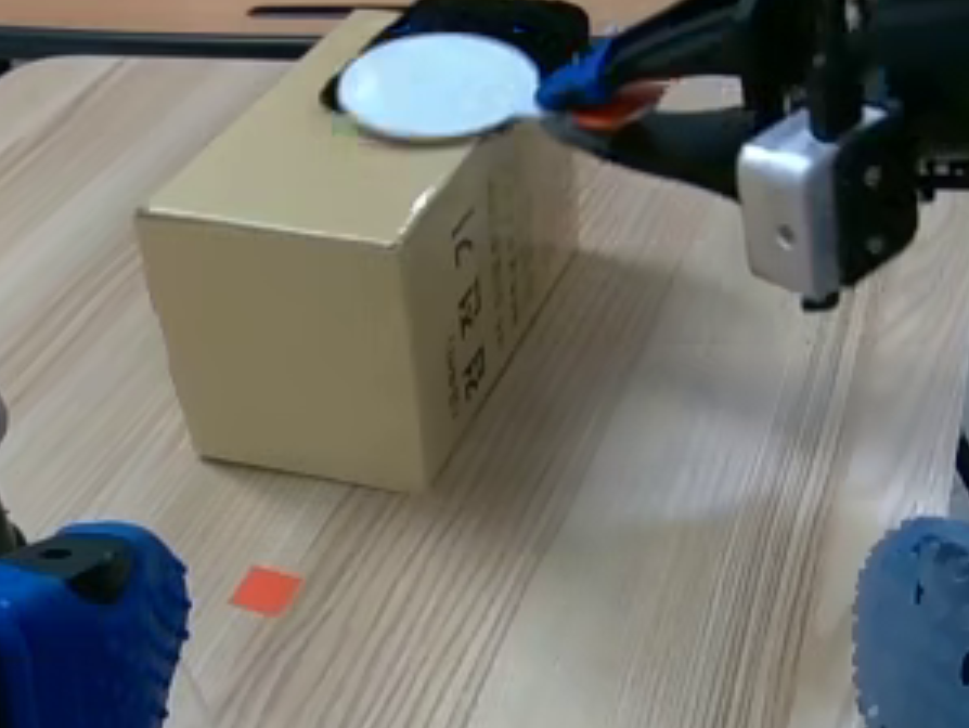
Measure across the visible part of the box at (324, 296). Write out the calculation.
Actual size: about 14.4 cm
Edges: (204, 454), (438, 147)
Apparent size = sqrt((438 - 204)^2 + (454 - 147)^2) = 386 px
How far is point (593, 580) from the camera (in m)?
0.41
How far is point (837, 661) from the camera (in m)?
0.38
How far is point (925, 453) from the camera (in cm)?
44.0
